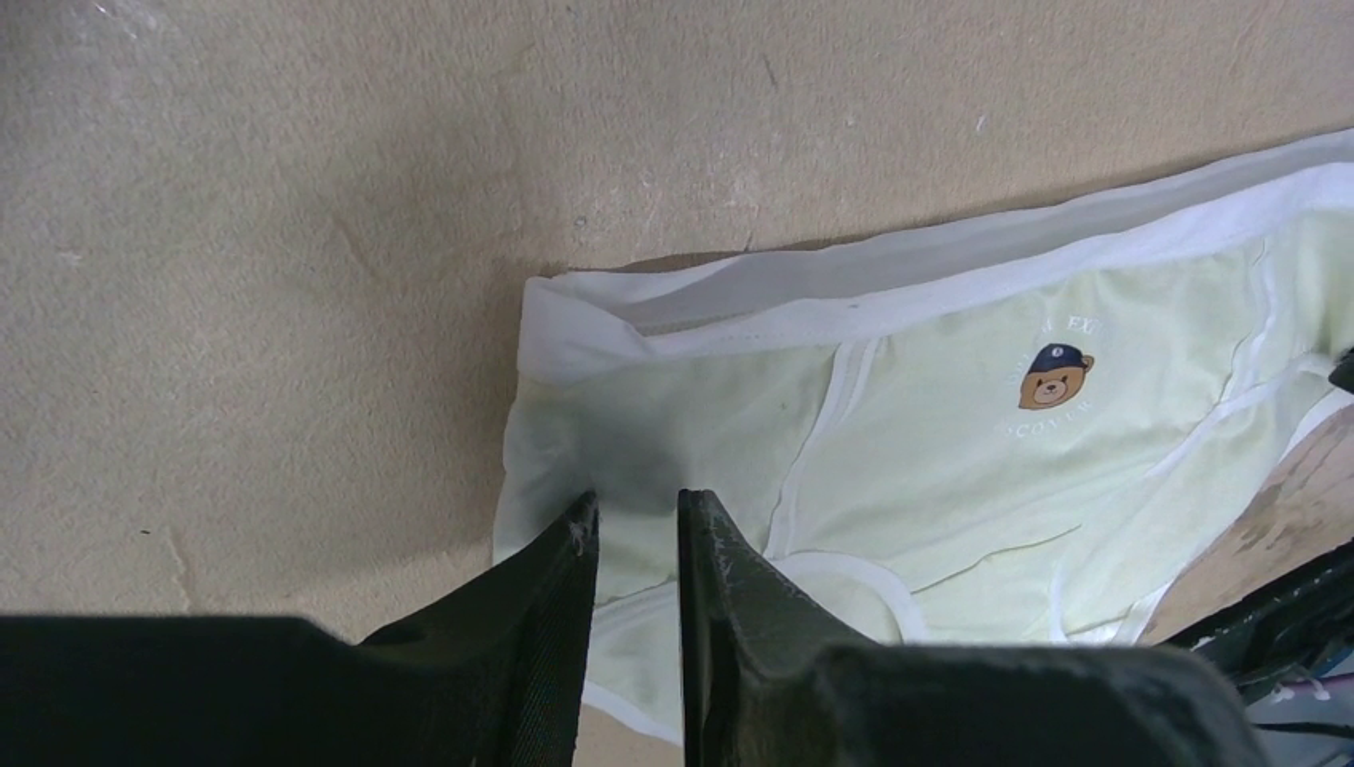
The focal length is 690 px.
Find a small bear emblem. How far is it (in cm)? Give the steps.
Pixel: (1059, 368)
Endpoints: (1038, 408), (1072, 347)
Size in the image = sqrt((1072 - 1038)^2 + (408 - 347)^2) = 70 px
True size ≈ 1.9 cm
Distance from the camera = focal length * true size / size in the image = 690 * 1.9 / 70 = 18.7 cm
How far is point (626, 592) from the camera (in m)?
0.168
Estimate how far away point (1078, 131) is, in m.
0.146
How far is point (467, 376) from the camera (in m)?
0.123
